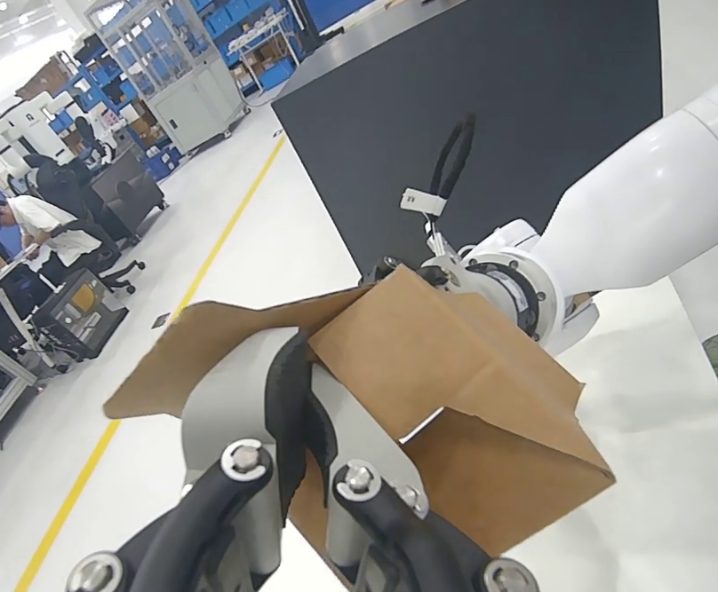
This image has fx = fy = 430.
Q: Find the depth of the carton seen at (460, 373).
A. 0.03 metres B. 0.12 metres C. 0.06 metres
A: B
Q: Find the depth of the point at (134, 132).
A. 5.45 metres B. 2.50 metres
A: A
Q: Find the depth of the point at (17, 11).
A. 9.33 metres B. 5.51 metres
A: B
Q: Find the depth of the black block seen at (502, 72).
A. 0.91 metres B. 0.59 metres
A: A
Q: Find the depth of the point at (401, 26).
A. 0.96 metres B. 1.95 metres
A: A
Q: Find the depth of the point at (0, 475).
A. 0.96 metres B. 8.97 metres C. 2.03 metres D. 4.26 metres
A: C
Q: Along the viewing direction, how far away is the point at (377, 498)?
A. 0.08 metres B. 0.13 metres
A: A
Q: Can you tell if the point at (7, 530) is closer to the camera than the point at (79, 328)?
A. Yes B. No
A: A
